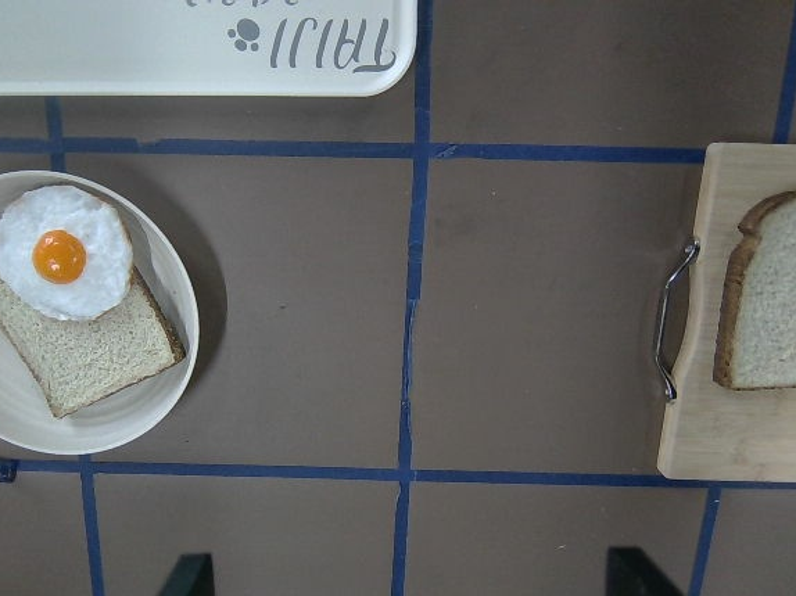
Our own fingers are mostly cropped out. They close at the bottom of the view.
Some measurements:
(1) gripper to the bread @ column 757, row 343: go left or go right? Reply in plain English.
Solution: For the bread @ column 757, row 343, it's right.
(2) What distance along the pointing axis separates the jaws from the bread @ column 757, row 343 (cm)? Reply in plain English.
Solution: 27.8 centimeters ahead.
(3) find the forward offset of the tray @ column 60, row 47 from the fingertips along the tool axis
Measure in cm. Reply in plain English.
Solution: That'd be 27.4 centimeters.
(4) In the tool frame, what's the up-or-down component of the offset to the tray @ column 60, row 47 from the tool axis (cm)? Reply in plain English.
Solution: 21.8 centimeters up in the tool frame.
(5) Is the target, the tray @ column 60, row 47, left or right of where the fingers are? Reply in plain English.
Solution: Left, no doubt.
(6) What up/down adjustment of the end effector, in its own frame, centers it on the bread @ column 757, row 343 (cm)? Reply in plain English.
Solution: About 2.5 centimeters up.
